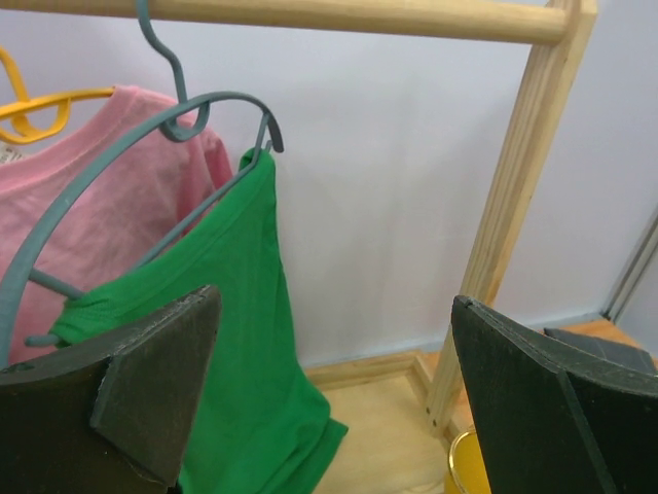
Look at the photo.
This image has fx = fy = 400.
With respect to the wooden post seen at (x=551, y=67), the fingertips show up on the left side of the frame.
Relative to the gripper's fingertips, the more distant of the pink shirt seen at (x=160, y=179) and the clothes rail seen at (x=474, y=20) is the pink shirt.
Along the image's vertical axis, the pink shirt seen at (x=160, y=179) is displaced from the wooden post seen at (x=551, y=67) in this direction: down.
